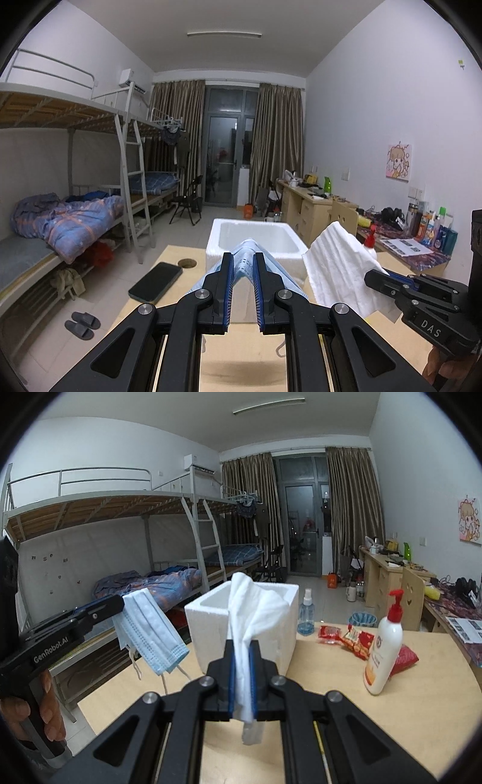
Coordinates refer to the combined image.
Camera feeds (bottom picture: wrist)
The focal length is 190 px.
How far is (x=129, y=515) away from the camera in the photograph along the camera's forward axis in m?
1.931

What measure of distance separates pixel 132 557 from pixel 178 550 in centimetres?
89.9

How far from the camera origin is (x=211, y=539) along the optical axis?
3.576 meters

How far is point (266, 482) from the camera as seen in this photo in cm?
320.1

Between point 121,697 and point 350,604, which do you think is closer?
point 121,697

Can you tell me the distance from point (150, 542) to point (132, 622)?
2.638 metres

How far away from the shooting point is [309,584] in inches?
129.42

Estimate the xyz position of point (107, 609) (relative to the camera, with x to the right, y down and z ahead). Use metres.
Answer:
(-0.125, 0.012, 0.140)

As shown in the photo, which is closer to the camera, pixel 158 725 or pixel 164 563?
pixel 158 725

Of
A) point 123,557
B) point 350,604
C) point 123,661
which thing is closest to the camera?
point 123,661

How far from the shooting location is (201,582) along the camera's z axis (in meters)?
1.953

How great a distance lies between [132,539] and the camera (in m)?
2.100

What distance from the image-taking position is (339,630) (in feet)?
1.474

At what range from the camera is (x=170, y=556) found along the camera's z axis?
108.08 inches

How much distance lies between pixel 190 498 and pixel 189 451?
80.45 inches

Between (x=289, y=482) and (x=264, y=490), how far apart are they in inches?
22.71

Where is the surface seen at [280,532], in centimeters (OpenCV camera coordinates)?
(79.1, -130.0, 348.1)
